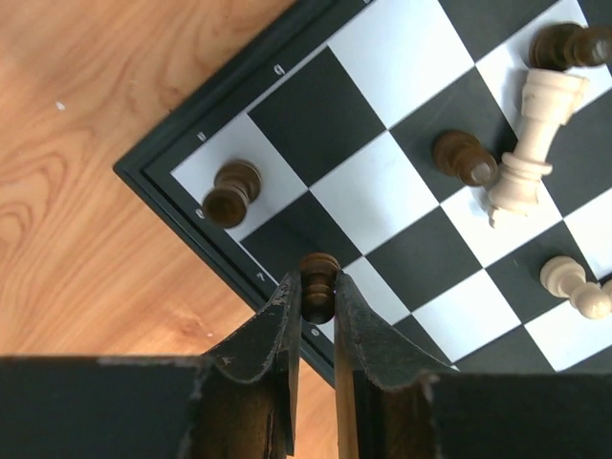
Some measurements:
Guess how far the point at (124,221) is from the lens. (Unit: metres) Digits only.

0.183

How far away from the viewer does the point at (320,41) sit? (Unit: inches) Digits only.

5.3

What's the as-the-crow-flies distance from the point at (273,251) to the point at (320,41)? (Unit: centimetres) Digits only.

7.9

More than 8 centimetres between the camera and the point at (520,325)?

Yep.

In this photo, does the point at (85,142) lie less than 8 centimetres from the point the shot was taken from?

Nope.

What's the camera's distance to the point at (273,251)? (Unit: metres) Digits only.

0.165

